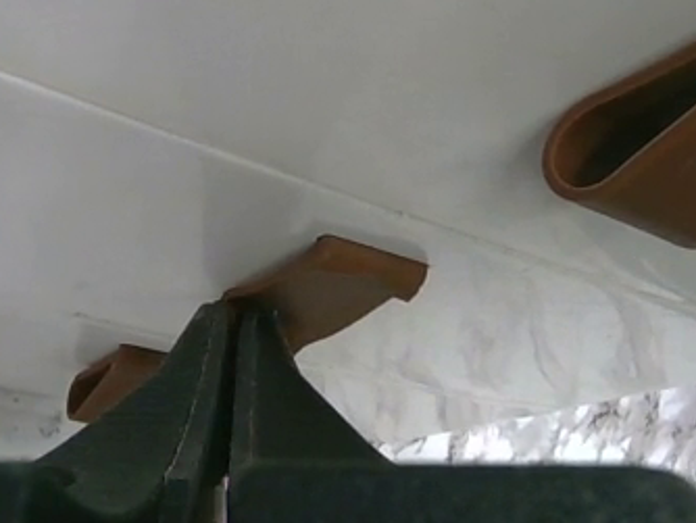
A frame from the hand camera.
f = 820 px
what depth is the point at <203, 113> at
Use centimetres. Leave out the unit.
9.1

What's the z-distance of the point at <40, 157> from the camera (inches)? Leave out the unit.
4.0

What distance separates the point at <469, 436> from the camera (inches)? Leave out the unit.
12.6

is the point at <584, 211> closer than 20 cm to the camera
yep

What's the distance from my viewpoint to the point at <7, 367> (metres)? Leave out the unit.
0.197

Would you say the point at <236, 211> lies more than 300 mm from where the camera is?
nope

